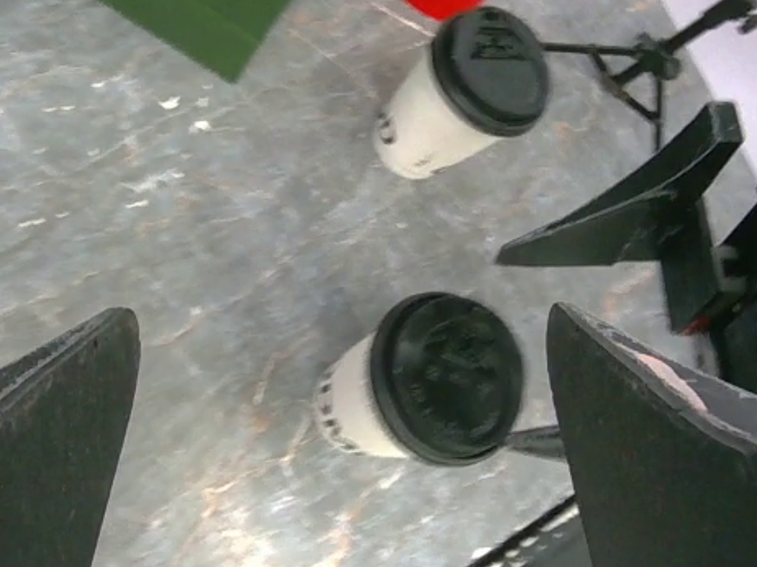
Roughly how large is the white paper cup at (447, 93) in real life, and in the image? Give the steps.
Actual size ≈ 12.8 cm
Edges: (375, 127), (542, 50)
Size in pixels = √((542 - 375)² + (127 - 50)²) = 184 px
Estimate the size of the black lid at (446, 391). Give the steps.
Actual size ≈ 8.4 cm
Edges: (446, 294), (446, 464)
Size in pixels = 464 - 294 = 170 px
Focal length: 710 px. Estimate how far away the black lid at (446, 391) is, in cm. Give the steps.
Distance from the camera = focal length × actual size / size in pixels = 710 × 8.4 / 170 = 35.1 cm
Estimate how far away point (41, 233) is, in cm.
40.4
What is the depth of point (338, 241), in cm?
49.1
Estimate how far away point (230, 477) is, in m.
0.405
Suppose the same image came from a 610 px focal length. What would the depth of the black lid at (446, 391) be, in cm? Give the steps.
Distance from the camera = focal length × actual size / size in pixels = 610 × 8.4 / 170 = 30.1 cm
